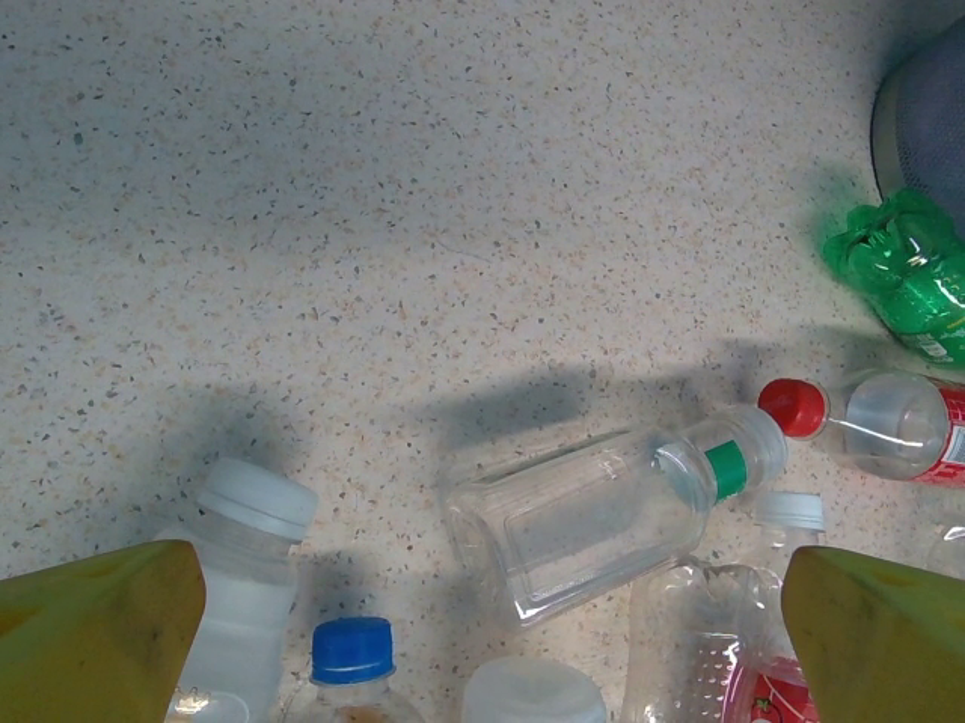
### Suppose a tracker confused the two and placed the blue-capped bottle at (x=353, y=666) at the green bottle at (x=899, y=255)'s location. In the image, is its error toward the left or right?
right

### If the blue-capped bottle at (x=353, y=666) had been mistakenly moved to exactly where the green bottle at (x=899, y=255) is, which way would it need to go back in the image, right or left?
left

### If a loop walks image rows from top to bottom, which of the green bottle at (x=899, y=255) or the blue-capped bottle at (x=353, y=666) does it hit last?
the blue-capped bottle

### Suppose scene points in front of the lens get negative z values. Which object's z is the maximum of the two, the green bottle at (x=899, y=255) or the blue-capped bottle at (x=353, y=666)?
the blue-capped bottle

